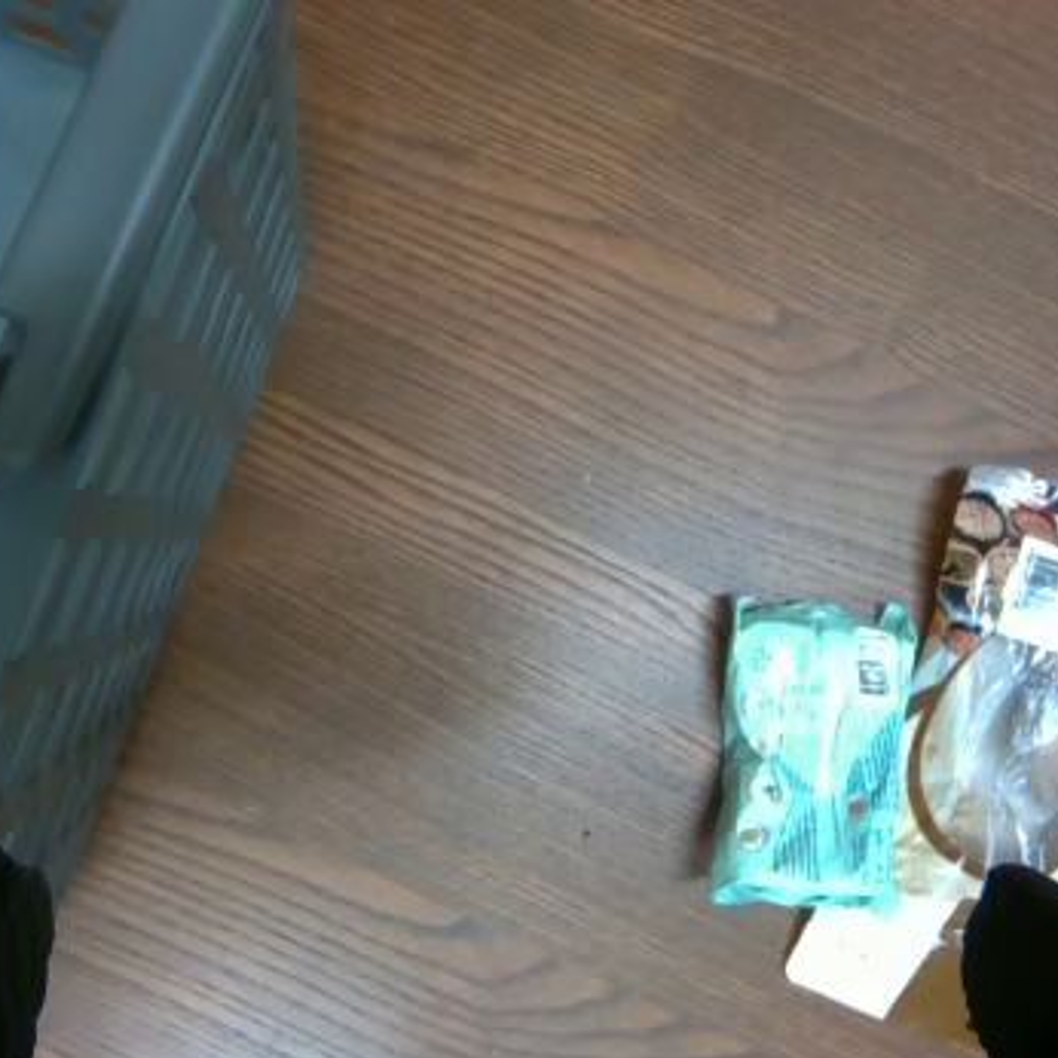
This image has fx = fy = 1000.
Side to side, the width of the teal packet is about 71mm.
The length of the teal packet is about 115mm.
